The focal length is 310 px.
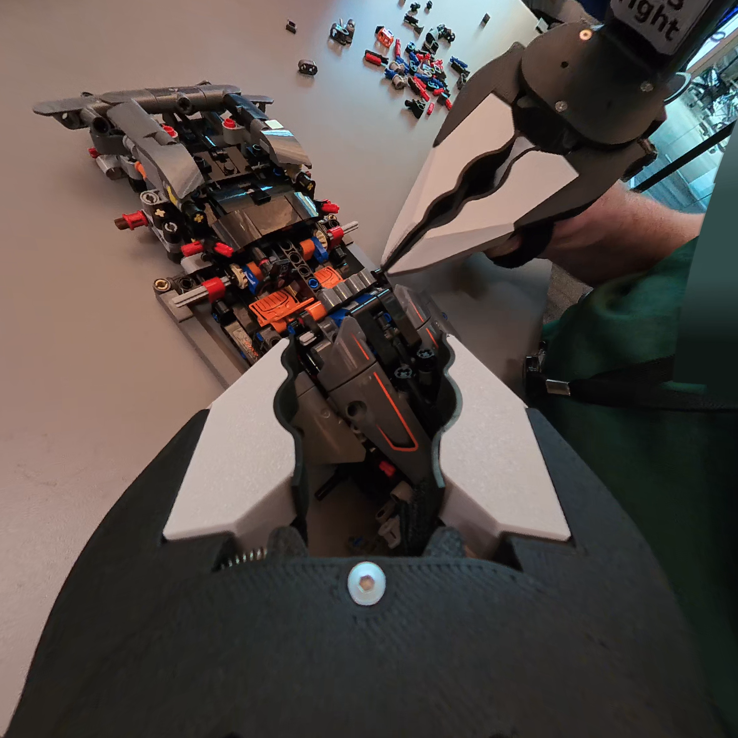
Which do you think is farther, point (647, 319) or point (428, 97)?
point (428, 97)

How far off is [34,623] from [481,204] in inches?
9.81

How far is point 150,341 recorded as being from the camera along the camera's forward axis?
0.499 ft

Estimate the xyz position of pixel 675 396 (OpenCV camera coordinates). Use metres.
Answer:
(0.163, 0.015, 0.165)

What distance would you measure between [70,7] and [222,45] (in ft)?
0.273

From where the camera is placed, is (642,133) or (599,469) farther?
(599,469)

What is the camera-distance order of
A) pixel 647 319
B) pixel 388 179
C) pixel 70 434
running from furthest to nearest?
pixel 388 179 > pixel 647 319 > pixel 70 434

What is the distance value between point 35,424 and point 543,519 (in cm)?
18.3

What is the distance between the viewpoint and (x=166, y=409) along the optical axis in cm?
14.8

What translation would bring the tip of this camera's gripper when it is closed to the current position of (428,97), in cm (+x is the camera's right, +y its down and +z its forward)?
(6.0, -25.8, 16.1)

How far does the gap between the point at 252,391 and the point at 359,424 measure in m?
0.047

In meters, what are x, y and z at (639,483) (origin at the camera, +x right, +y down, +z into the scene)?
(0.149, 0.063, 0.171)

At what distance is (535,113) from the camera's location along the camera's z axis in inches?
6.25

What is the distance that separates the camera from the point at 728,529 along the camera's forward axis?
14.0 centimetres

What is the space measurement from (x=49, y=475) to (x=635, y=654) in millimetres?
185

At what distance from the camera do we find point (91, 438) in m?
0.133

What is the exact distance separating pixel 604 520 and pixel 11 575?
0.189 metres

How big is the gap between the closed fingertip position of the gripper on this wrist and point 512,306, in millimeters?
195

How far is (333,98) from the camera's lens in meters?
0.259

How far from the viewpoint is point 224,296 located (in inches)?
6.19

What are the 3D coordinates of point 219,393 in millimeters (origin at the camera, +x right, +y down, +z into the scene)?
(-77, 13, 160)

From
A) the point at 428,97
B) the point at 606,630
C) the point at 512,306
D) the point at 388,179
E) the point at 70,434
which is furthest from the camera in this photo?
the point at 428,97

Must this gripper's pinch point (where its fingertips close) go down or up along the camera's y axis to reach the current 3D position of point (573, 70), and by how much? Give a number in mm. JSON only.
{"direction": "up", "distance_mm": 132}

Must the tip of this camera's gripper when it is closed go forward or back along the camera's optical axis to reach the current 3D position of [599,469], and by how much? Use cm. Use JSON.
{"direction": "forward", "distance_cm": 3.2}

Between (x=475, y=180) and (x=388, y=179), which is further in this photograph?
(x=388, y=179)

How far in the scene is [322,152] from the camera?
9.31 inches

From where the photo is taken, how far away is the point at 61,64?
0.170 m
